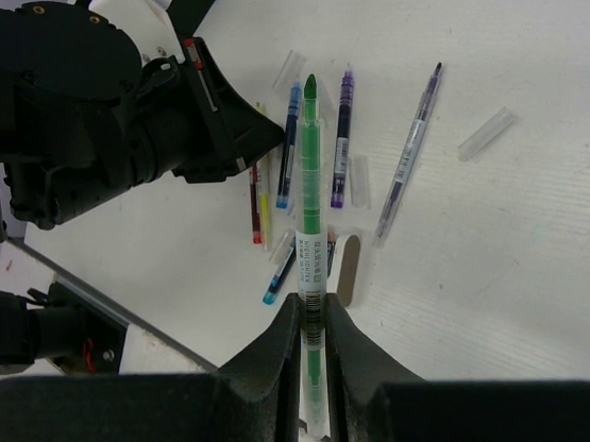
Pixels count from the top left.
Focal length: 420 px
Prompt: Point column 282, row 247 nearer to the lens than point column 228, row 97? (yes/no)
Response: no

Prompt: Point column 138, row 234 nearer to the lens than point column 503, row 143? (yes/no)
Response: no

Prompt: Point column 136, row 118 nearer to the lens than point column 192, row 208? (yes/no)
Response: yes

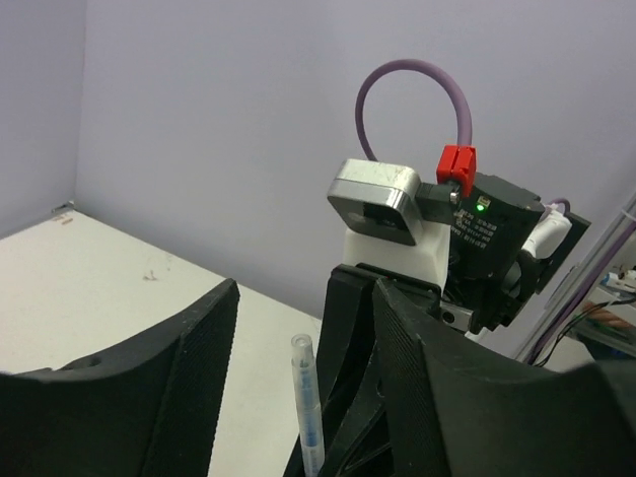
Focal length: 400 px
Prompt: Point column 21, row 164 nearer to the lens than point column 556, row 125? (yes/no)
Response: no

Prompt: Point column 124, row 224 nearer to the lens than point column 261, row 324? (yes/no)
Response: no

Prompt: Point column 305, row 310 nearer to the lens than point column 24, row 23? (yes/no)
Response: no

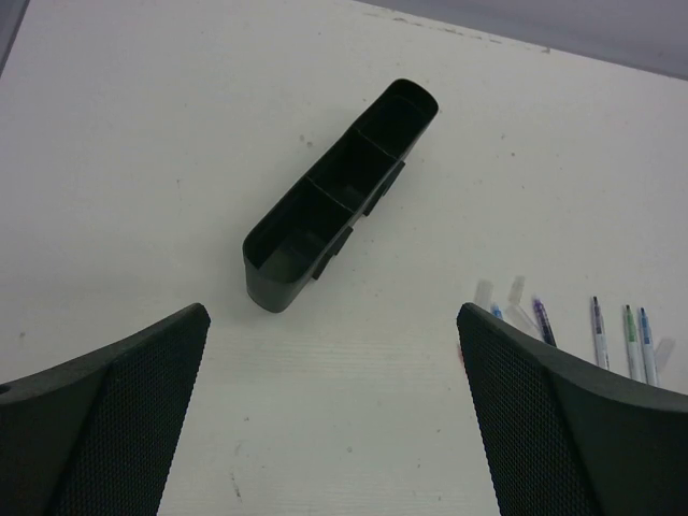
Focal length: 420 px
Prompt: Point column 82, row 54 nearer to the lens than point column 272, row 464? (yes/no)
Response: no

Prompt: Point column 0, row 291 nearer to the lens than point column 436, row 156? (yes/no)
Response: yes

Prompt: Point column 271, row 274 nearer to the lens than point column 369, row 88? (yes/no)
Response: yes

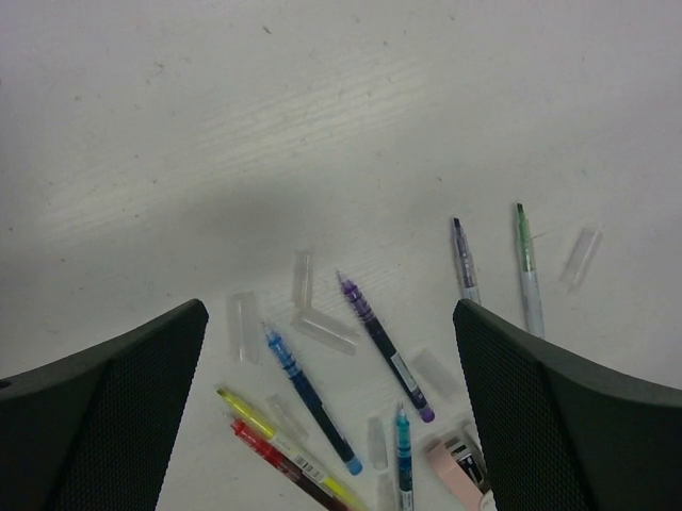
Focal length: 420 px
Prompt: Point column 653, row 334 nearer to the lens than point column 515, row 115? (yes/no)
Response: no

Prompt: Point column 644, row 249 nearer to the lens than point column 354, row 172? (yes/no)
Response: no

